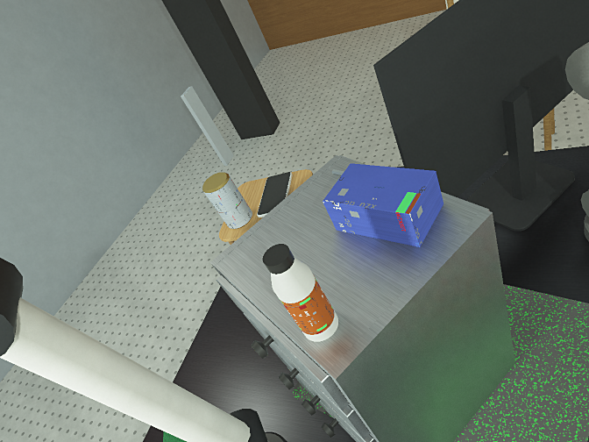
the depth at the phone seen at column 274, row 192? (in mm) Answer: Roughly 1065 mm
Would you say the monitor seen at column 486, row 98 is behind the box seen at column 385, row 203, depth-wise, from the camera's view? Answer yes or no. Answer: Yes
Which sits in front relative to the camera, point column 577, row 174 or the bottle seen at column 301, row 294? Answer: The bottle seen at column 301, row 294
How far would I have to move to get from the box seen at column 385, row 203 to the monitor seen at column 486, row 98 in a straight line? (in mm) Answer: Roughly 452 mm
How much depth separates point column 535, row 288 from point column 500, row 215? (in mm) Answer: Roughly 149 mm
